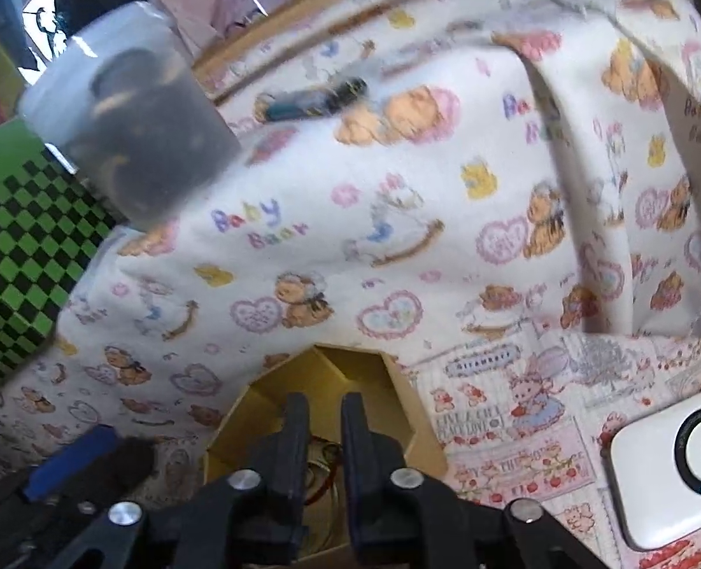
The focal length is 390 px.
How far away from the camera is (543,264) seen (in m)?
0.186

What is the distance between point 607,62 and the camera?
0.115 metres

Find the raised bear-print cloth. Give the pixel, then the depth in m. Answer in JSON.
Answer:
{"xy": [391, 230], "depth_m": 0.166}

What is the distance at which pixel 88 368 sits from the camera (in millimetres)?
221

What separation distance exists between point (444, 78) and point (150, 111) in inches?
5.15

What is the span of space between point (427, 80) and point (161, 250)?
141mm

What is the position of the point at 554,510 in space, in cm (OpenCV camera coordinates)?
(9.0, 9.5, 13.0)

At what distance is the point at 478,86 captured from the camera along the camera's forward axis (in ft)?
0.435

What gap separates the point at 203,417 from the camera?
0.853 feet

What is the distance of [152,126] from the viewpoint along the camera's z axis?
156 millimetres

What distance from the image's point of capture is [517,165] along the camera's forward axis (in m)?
0.154

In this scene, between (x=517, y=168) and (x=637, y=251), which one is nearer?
(x=517, y=168)

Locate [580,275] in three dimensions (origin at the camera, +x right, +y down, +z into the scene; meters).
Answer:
(0.132, -0.006, 0.195)

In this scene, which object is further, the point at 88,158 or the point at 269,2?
the point at 269,2

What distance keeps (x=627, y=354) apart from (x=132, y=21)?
29.4cm

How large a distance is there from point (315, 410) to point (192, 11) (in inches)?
13.02

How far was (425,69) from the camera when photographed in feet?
0.453

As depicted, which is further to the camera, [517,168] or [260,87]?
[260,87]
